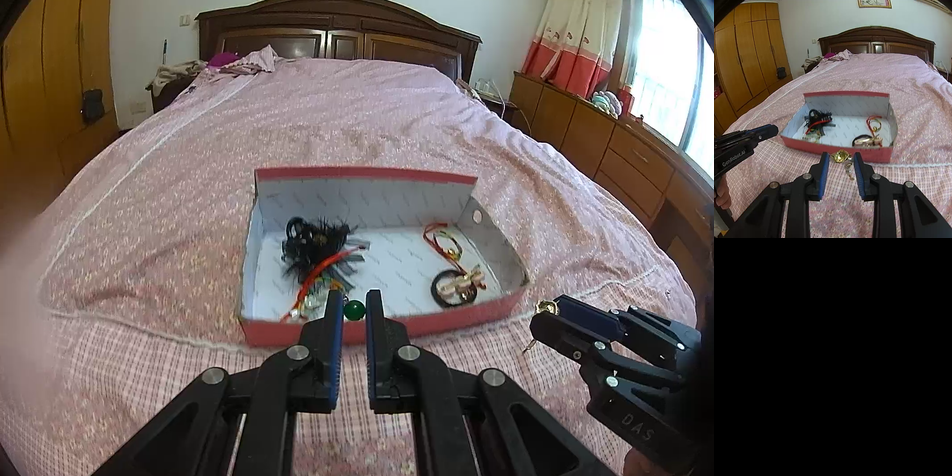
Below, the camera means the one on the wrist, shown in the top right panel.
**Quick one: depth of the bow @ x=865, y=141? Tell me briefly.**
About 24.9 cm.

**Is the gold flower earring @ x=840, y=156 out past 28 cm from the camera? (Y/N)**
N

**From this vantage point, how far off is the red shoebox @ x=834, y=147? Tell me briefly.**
Approximately 21.1 cm.

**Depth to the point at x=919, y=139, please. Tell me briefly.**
About 21.7 cm.

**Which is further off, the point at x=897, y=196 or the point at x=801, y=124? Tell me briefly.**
The point at x=801, y=124.

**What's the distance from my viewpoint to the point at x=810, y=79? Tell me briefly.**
Approximately 87.2 cm.

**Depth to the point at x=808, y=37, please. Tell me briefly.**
Maybe 176.6 cm.

